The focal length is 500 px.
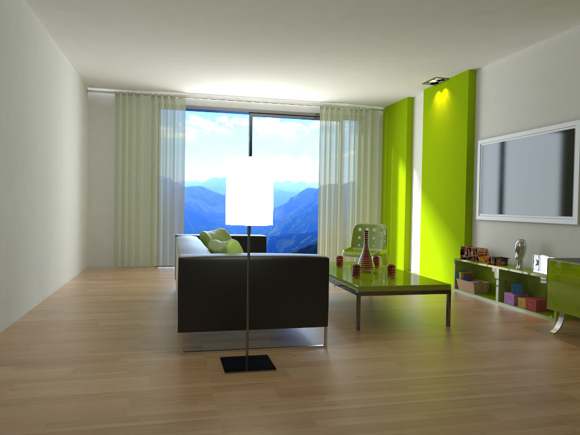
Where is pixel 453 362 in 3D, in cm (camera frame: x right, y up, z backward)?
(103, -91, -316)

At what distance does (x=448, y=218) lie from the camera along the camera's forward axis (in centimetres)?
641

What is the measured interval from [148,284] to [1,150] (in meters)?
2.71

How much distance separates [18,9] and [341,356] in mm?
3650

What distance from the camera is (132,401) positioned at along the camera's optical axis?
8.00ft

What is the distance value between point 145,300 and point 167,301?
0.23 m

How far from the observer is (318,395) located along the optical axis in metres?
2.56

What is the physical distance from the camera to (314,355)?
10.6 ft

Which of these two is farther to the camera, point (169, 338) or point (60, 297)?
point (60, 297)

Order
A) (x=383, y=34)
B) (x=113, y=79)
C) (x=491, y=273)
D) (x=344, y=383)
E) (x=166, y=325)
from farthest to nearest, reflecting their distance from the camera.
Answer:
(x=113, y=79)
(x=491, y=273)
(x=383, y=34)
(x=166, y=325)
(x=344, y=383)

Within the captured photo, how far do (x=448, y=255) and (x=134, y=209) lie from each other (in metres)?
4.49

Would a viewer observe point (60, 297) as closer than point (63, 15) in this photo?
No

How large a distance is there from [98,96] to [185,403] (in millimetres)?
6112

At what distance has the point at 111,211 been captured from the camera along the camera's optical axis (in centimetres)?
749

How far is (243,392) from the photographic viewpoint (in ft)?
8.47

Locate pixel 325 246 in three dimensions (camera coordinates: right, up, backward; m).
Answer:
(0.58, -0.47, -8.16)

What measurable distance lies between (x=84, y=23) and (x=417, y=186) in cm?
490

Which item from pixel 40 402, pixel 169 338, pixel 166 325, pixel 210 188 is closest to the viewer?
pixel 40 402

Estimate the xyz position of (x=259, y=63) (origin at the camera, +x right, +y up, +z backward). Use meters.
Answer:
(-0.36, 1.81, -5.90)

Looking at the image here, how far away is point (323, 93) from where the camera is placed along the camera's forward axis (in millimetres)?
7449

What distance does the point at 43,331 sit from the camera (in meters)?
3.73

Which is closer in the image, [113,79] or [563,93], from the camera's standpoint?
[563,93]

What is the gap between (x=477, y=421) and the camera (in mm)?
2280
